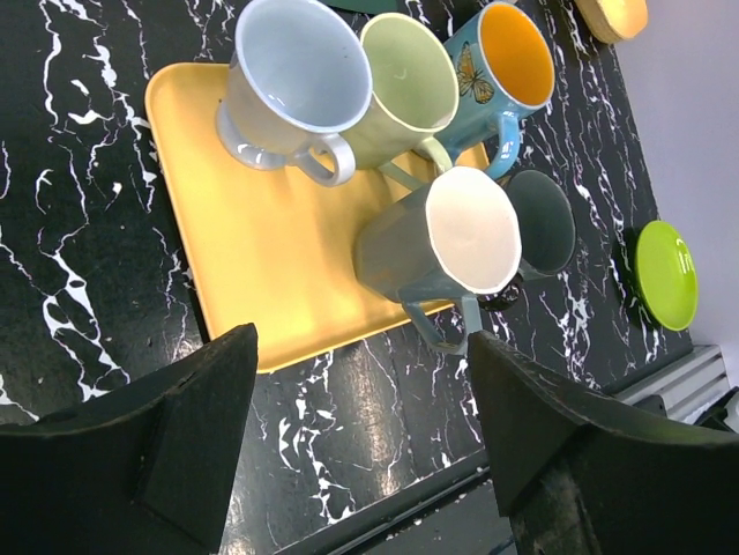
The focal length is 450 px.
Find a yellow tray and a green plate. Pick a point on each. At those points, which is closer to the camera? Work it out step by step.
Yellow tray: at (268, 236), depth ≈ 33.2 cm
Green plate: at (665, 271), depth ≈ 62.5 cm
Compare the depths: 33.2 < 62.5
Answer: yellow tray
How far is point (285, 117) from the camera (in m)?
0.247
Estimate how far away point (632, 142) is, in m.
0.650
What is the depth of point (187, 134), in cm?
31.2
